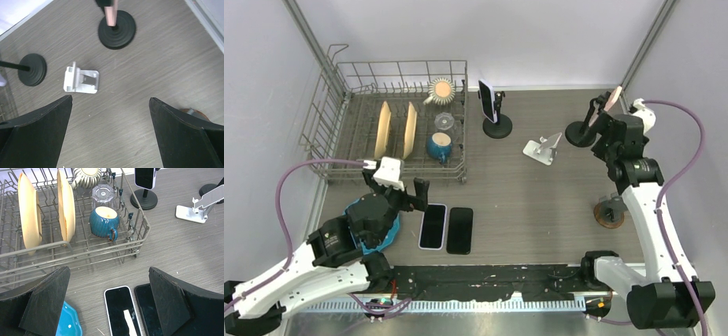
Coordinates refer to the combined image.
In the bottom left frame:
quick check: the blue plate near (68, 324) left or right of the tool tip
Relative to the gripper, the blue plate near (68, 324) is on the left.
